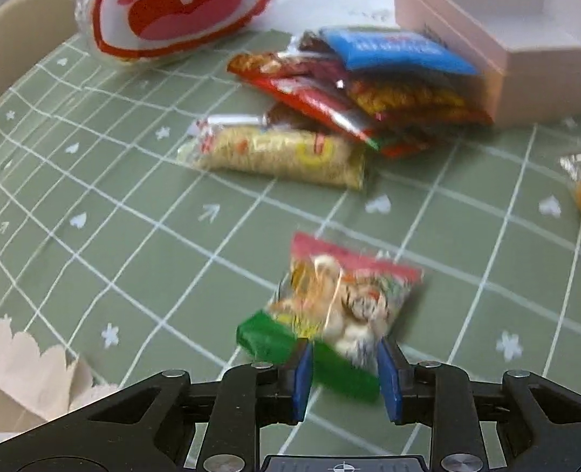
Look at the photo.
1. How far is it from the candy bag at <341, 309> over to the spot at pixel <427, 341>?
Close to 0.046 m.
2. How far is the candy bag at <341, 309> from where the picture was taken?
Depth: 0.178 m.
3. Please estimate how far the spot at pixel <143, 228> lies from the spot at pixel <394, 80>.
0.194 m
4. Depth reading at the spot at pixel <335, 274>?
I'd say 0.191 m.
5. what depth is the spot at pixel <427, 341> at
Its depth is about 0.181 m.
